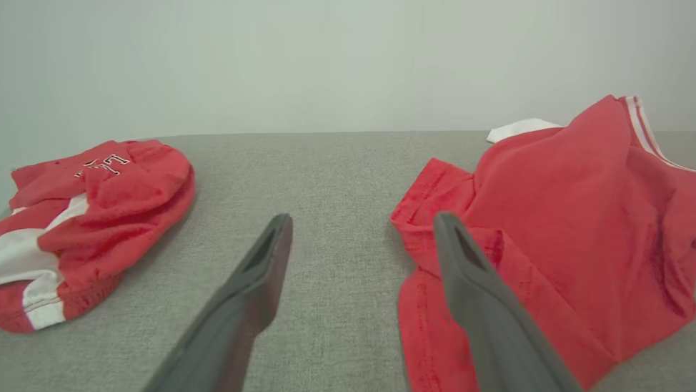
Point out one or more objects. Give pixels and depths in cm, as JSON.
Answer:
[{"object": "bunched garment", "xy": [73, 221], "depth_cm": 22.2}]

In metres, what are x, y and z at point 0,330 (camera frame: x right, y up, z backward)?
(-0.222, -0.085, -0.209)

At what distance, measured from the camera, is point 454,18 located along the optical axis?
1.861ft

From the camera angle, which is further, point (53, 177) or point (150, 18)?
point (150, 18)

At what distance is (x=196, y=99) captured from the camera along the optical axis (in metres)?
0.611

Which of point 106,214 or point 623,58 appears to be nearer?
point 106,214

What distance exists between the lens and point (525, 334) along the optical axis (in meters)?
0.065

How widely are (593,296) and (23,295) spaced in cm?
33.1

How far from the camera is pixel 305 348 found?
0.636 feet

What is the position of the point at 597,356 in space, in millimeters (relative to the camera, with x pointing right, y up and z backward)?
(122, -78, -155)

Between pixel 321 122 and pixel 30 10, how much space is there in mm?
485

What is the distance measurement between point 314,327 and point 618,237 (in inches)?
8.88

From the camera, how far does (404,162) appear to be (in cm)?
37.3

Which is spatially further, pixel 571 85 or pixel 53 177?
pixel 571 85

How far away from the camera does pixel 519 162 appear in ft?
0.886

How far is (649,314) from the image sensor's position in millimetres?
196

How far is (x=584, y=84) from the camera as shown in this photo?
24.60 inches

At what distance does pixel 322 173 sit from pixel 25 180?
32.4cm
